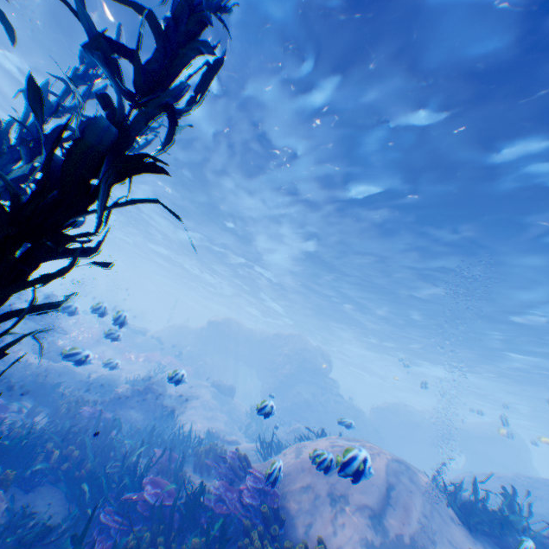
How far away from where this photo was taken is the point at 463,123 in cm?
810

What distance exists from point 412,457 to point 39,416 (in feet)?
99.5

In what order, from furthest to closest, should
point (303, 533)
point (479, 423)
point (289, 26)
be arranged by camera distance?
point (479, 423) → point (289, 26) → point (303, 533)

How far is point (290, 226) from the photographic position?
664 inches

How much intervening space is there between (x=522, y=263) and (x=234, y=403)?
1975cm

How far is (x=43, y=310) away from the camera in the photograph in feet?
6.09

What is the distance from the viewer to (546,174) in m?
8.39

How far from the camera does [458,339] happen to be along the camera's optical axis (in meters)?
21.1

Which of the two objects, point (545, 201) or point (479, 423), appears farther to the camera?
point (479, 423)

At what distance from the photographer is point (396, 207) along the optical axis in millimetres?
12023

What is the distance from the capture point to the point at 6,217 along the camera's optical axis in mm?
1589

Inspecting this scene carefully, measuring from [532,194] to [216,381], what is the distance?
68.4 ft

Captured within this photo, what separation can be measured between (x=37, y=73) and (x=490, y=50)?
19213mm

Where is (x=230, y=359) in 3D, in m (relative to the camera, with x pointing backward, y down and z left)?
(-31.91, 9.78, 5.11)

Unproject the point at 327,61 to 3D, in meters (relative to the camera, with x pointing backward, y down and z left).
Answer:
(-8.14, -6.25, -1.54)

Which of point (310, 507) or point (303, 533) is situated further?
point (310, 507)

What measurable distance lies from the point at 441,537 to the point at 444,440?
30.8 meters

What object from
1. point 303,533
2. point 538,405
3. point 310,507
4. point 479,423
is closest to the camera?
point 303,533

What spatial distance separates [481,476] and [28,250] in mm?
22735

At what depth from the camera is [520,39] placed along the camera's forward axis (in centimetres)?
618

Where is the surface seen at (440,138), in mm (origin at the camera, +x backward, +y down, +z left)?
(-8744, -4283, -5231)

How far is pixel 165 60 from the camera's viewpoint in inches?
91.0

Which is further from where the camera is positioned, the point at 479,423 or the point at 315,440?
the point at 479,423
